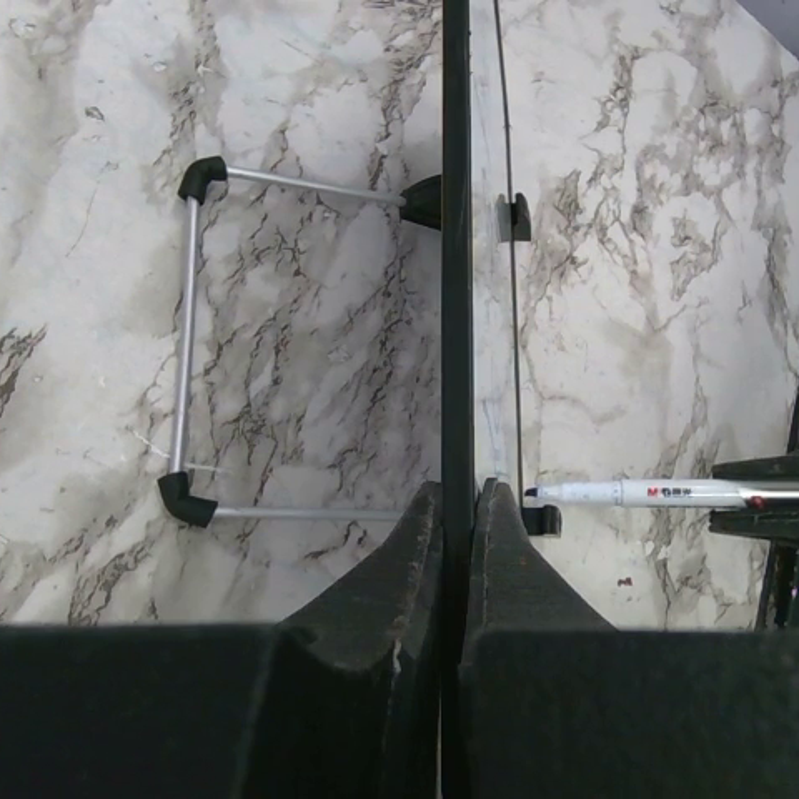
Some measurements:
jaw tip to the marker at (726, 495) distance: 12.7 centimetres.
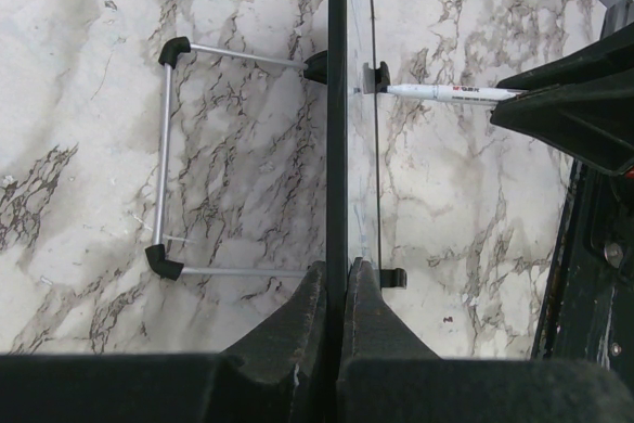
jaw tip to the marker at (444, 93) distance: 15.8 centimetres.
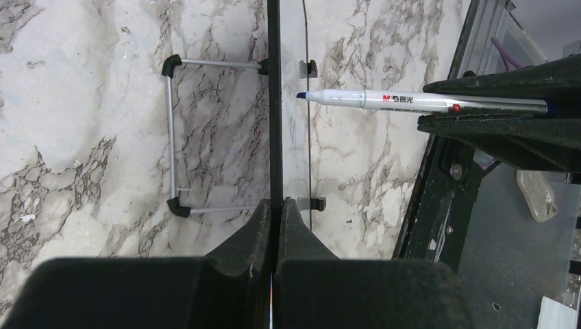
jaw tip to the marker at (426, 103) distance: 8.9 centimetres.
